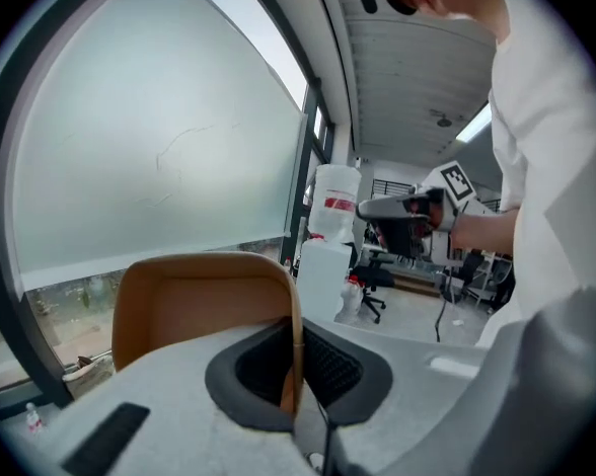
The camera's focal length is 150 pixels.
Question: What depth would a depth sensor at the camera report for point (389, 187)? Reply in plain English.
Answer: It's roughly 462.6 centimeters from the lens.

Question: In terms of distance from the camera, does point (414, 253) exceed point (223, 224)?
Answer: No.

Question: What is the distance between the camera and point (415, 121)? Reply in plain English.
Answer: That's 195.9 centimeters.

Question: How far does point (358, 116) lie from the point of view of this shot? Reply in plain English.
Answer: I'd say 218.4 centimeters.

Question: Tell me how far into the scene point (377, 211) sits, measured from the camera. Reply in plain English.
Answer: 20.7 centimeters from the camera.

